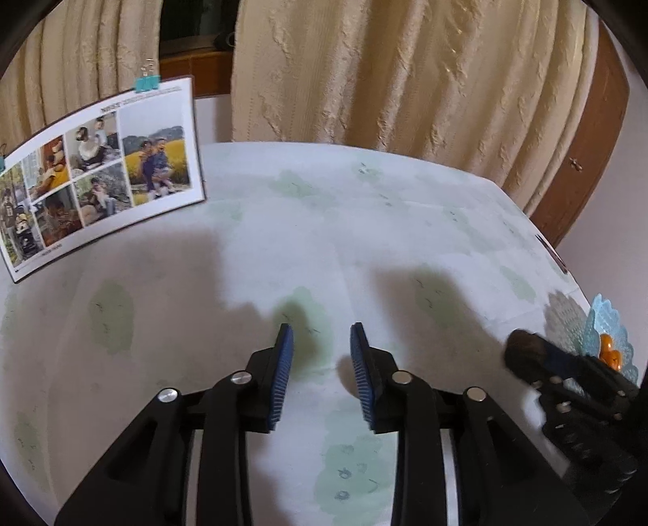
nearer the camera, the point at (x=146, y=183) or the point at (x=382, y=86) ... The point at (x=146, y=183).
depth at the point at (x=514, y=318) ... 8.0 in.
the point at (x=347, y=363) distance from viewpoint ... 6.2 in.
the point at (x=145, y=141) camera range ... 7.0 in.
